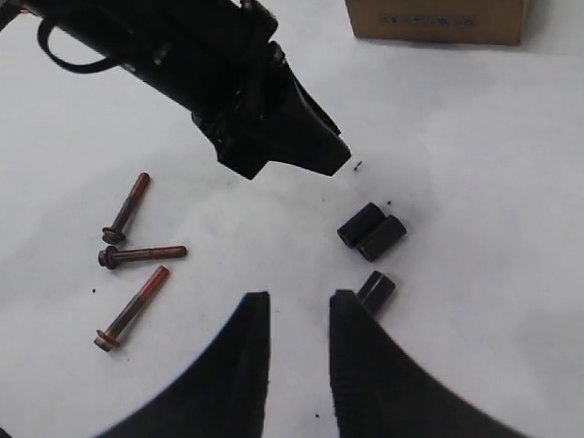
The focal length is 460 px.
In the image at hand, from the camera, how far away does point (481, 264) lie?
305 mm

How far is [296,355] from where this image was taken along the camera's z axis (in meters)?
0.317

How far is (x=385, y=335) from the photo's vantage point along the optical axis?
9.1 cm

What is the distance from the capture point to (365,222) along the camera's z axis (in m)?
0.331

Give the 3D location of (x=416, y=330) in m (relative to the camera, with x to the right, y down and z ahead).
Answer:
(0.080, 0.071, 0.300)

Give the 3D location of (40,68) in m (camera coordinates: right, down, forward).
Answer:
(-0.322, -0.193, 0.590)

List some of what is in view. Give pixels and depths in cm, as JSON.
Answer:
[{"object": "cardboard box", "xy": [438, 13], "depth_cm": 38.3}]

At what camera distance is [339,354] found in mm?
99

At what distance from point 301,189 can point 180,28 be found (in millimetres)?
184

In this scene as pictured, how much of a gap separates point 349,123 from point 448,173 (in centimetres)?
9.7

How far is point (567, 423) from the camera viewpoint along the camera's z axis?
253mm

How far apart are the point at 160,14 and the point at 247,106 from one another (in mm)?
57

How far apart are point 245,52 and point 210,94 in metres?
0.029

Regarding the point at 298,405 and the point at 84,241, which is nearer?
the point at 298,405

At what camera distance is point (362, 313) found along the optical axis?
103 mm

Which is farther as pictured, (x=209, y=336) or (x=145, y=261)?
(x=145, y=261)

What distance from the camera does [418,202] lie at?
340 mm

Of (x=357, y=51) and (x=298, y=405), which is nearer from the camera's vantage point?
(x=298, y=405)
